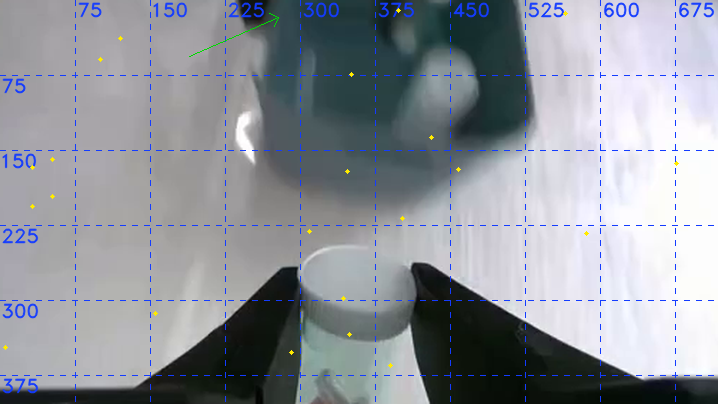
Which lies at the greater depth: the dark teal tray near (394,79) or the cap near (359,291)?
dark teal tray
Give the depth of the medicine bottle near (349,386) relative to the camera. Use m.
0.101
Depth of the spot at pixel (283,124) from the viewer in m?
0.207
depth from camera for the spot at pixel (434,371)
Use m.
0.090
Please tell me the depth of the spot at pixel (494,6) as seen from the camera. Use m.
0.299
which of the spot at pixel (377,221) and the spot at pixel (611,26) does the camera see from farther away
spot at pixel (611,26)
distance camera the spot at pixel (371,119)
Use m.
0.313
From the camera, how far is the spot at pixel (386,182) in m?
0.239
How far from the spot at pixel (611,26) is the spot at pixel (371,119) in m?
0.272
